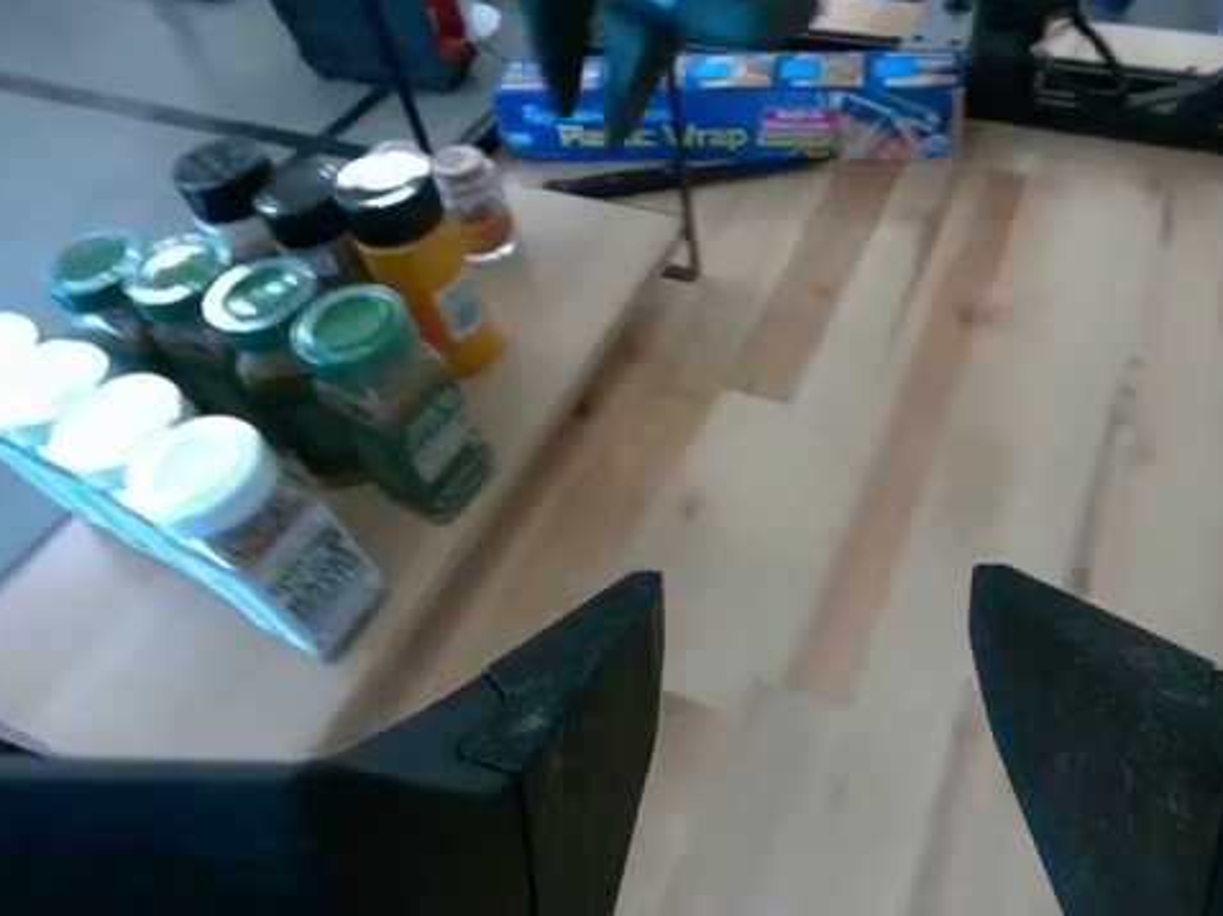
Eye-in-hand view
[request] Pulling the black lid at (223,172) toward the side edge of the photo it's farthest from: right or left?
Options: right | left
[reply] right
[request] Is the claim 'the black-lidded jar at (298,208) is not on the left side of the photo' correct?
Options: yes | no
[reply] no
